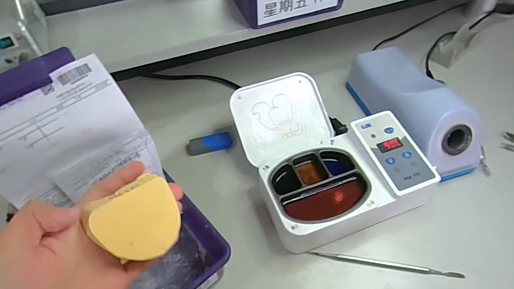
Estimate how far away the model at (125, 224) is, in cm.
27.0
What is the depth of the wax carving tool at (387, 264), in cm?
37.2
